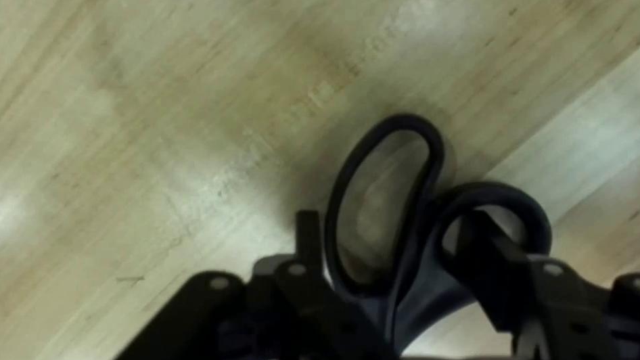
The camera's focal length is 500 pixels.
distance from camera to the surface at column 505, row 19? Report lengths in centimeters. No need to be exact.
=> Approximately 16 centimeters
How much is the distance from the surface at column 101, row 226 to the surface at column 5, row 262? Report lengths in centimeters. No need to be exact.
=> Approximately 4 centimeters
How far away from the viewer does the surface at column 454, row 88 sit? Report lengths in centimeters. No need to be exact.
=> Approximately 16 centimeters
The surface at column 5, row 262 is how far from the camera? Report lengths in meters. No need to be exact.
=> Approximately 0.19 meters
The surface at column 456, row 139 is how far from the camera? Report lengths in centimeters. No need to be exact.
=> Approximately 17 centimeters
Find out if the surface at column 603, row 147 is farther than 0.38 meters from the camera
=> No
